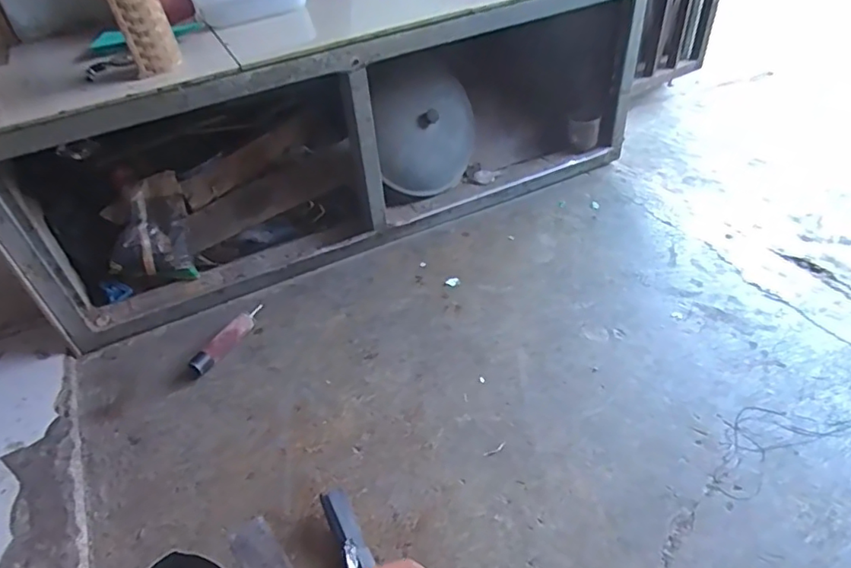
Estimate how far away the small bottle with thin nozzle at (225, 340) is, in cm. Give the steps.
Edge pixels: (192, 372), (262, 304)
True span ≈ 17.0 cm
Span in pixels = √((262 − 192)² + (372 − 304)²) = 98 px
Focal length ≈ 560 px
Distance from the camera = focal length × true span ÷ span in pixels = 560 × 17.0 ÷ 98 = 97.1 cm
